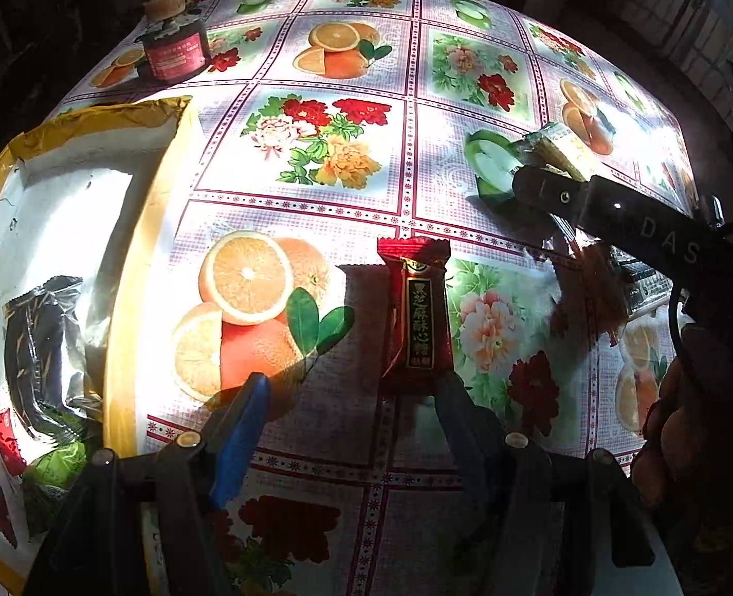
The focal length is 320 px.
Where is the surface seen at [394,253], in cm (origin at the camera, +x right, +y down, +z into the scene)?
(1.2, -2.0, 13.8)

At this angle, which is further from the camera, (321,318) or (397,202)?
(397,202)

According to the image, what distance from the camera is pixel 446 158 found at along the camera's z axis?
18.1 centimetres

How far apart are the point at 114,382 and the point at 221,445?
52 millimetres

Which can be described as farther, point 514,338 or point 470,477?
point 514,338

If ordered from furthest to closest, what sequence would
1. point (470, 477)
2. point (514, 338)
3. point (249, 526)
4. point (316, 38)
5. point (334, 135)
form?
1. point (316, 38)
2. point (334, 135)
3. point (514, 338)
4. point (249, 526)
5. point (470, 477)

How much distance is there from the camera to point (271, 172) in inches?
6.43

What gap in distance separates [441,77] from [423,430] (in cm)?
26.0

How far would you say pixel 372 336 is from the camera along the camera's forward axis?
137mm

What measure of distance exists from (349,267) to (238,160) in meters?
0.097

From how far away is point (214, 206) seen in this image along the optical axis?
150 mm

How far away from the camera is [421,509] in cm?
11.2

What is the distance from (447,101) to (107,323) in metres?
0.273

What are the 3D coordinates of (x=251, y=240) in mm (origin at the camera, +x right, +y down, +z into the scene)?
(-56, -28, 146)

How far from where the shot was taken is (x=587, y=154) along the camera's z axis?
186mm

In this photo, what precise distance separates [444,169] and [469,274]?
70 mm

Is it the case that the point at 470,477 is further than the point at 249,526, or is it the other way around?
the point at 249,526

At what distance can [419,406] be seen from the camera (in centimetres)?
12.8

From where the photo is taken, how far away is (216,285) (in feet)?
0.446

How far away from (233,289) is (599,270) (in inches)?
7.91

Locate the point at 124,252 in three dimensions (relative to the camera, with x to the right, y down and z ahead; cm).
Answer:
(-13.0, -2.5, 13.3)

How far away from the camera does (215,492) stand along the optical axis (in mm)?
62

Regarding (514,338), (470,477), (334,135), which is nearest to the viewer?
(470,477)
